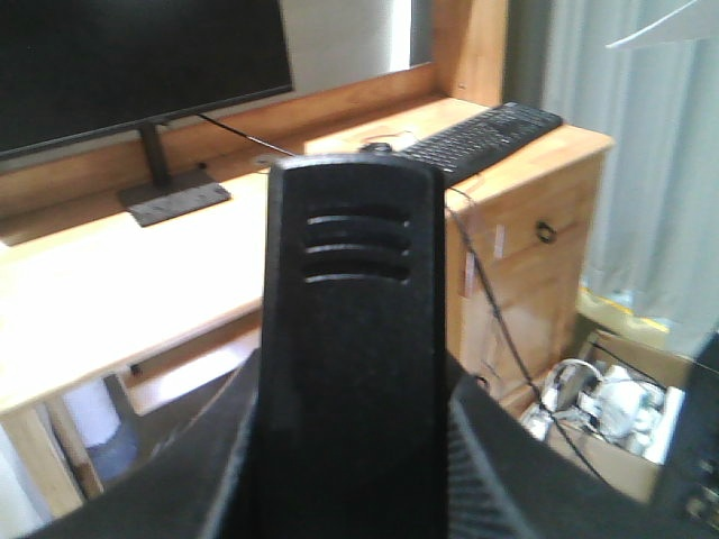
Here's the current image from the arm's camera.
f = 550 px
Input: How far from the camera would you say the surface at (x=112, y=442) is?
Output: 141.1 centimetres from the camera.
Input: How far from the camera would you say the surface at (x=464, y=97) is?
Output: 144.5 centimetres from the camera.
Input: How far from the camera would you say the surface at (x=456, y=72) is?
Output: 143.4 centimetres from the camera.
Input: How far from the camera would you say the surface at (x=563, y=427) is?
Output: 129.2 centimetres from the camera.
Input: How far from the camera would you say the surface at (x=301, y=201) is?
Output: 9.6 centimetres from the camera.
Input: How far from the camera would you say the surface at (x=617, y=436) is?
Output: 126.3 centimetres from the camera.
